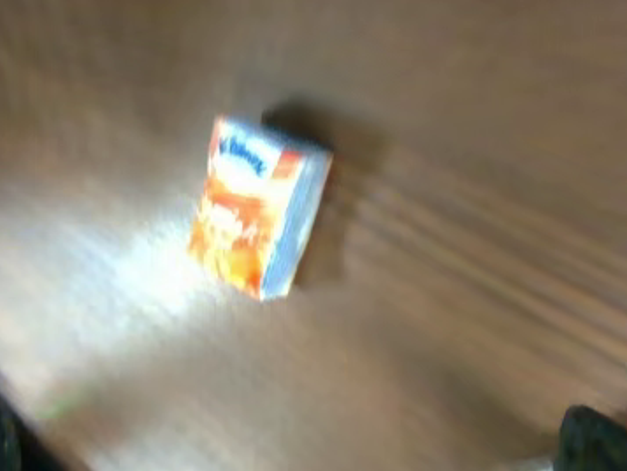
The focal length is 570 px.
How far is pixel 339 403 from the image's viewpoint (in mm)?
280

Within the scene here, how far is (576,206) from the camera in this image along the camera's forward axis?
20.5 cm

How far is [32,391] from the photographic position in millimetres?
461

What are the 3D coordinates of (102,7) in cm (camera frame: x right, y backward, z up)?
(-12.6, -33.0, 13.6)

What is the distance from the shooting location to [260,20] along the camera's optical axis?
0.268 m

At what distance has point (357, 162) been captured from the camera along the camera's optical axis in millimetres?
251

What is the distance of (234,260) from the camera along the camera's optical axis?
26.5 centimetres

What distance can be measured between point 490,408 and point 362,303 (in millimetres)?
69

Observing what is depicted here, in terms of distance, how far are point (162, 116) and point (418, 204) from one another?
16.0 cm

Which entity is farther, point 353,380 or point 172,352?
point 172,352

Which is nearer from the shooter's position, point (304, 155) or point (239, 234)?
point (304, 155)

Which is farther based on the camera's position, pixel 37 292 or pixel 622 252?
pixel 37 292

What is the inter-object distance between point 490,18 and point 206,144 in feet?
0.509

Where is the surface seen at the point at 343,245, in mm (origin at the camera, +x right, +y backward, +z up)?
(13, -263, -4)

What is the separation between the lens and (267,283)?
0.265 metres

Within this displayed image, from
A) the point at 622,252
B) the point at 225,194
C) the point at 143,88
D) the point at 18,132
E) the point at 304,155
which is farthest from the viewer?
the point at 18,132

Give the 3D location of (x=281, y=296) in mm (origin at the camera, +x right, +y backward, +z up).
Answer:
(-16, -289, -31)

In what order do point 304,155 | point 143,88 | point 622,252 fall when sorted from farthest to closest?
1. point 143,88
2. point 304,155
3. point 622,252

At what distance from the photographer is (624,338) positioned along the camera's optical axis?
20.4 centimetres

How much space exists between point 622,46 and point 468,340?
0.121m

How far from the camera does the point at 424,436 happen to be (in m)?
0.256

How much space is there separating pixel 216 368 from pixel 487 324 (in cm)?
16.2

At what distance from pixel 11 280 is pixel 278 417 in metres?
0.275
